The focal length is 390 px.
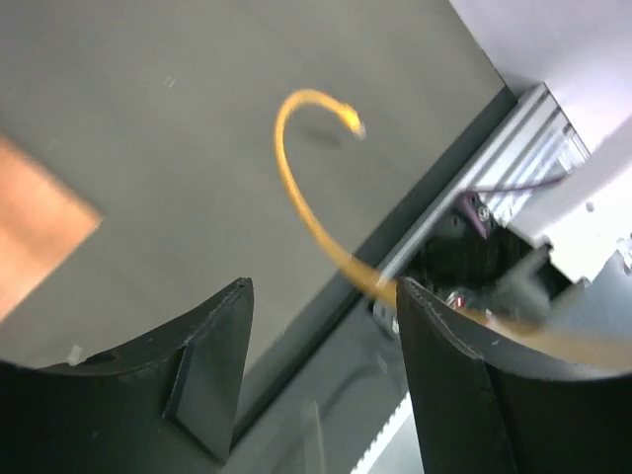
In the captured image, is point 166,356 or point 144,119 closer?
point 166,356

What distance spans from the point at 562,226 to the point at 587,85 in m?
0.327

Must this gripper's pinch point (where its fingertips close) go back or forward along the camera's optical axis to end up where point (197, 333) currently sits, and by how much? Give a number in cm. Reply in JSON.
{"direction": "back", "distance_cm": 5.8}

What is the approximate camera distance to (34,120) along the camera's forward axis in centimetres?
30.4

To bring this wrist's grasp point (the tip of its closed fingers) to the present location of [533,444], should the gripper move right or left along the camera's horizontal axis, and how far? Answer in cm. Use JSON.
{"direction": "right", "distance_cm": 3.0}

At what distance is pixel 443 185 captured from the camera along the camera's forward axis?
471mm

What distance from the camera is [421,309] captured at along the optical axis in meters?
0.109

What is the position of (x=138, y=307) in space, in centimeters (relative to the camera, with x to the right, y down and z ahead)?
(-15.6, 6.0, 32.7)

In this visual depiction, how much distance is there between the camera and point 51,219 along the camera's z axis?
0.976 feet

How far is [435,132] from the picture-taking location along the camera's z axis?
0.464 meters

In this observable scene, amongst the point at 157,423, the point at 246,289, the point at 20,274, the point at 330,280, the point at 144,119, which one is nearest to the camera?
the point at 157,423

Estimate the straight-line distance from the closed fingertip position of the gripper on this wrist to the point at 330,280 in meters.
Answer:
0.255

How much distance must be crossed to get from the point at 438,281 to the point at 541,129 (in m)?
0.295

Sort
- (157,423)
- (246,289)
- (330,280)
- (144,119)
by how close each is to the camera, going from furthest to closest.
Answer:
1. (330,280)
2. (144,119)
3. (246,289)
4. (157,423)

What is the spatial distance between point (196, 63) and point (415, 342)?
34.0cm

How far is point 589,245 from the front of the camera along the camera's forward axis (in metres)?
0.303

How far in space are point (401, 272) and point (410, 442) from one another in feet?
0.619

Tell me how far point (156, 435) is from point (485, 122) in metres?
0.534

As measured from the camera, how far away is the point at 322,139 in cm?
40.3

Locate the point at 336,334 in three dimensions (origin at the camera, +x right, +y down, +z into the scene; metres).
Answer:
(0.016, 0.099, 0.395)

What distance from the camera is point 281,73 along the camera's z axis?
38.9 cm

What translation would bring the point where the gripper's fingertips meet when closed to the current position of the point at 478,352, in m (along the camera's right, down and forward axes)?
(0.031, 0.004, -0.071)

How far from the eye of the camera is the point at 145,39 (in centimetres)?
33.9

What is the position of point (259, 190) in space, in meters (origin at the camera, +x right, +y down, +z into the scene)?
(-0.060, -0.046, 0.374)

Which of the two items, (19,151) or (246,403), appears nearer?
(19,151)

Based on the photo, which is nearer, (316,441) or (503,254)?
(503,254)

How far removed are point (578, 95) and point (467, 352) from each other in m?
0.591
